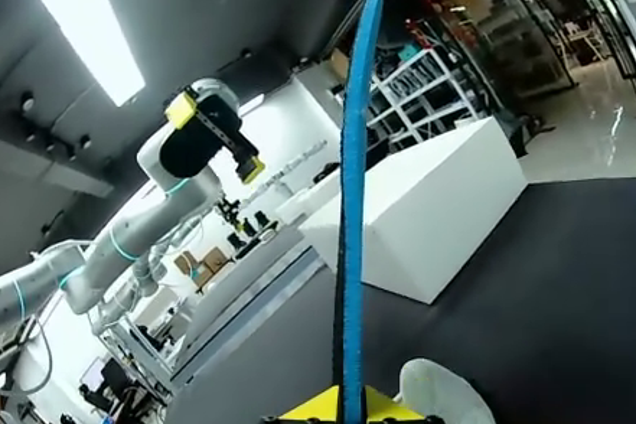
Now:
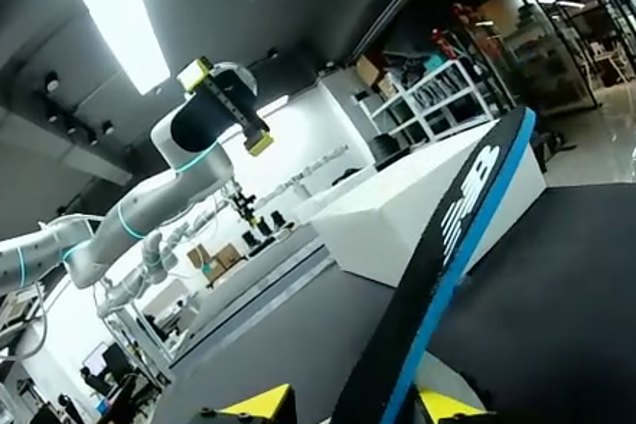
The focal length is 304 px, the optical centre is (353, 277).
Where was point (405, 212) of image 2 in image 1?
[395, 224]
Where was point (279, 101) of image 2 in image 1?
[254, 101]
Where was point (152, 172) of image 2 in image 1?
[134, 184]
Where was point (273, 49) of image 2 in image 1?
[245, 49]
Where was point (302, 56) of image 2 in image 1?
[275, 54]
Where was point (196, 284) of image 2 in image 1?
[186, 291]
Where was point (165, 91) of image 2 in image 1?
[140, 100]
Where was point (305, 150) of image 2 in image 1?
[283, 148]
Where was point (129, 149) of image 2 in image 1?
[108, 160]
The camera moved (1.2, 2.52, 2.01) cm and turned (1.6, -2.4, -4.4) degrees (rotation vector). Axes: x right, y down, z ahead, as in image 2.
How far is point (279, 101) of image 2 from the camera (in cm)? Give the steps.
Match in image 1: (254, 101)
Lens distortion: too large to triangulate
Estimated depth ≈ 414.3 cm
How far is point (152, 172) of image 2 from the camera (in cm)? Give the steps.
Match in image 1: (134, 184)
Lens distortion: too large to triangulate
Estimated depth ≈ 380.4 cm
